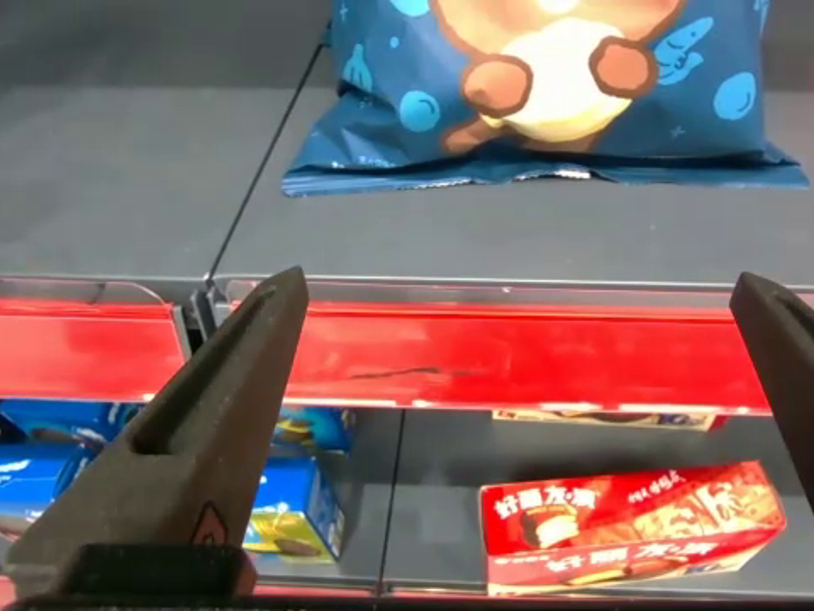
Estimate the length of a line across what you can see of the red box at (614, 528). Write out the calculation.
Actual span ≈ 23.3 cm
Opposite edges: (483, 541), (784, 513)
Apparent span = √((784 − 483)² + (541 − 513)²) = 302 px
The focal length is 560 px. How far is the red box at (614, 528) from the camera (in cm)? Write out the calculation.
Distance from the camera = focal length × actual span / apparent span = 560 × 23.3 / 302 = 43.2 cm
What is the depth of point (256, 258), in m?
0.199
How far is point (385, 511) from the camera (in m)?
0.497
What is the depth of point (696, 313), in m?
0.186
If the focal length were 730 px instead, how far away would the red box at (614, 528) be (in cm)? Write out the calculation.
Distance from the camera = focal length × actual span / apparent span = 730 × 23.3 / 302 = 56.3 cm
